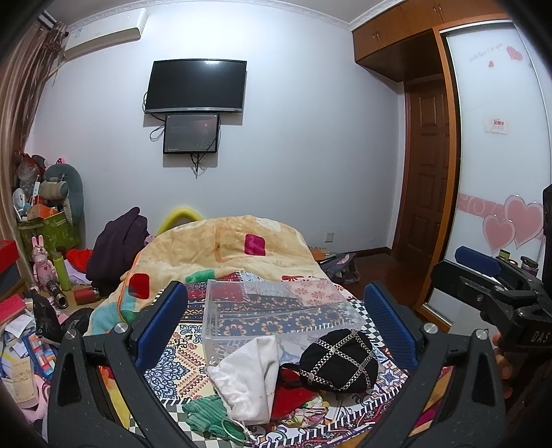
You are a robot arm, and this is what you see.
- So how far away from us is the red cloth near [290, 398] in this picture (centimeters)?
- 20.2 cm.
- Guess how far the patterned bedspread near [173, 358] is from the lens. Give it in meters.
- 0.257 m.
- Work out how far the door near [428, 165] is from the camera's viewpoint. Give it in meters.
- 1.648 m.
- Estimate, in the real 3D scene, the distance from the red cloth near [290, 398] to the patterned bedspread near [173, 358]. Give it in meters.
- 0.190 m.
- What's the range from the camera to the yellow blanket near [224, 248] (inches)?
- 30.5 in.
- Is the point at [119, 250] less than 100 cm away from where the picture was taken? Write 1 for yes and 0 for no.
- 1
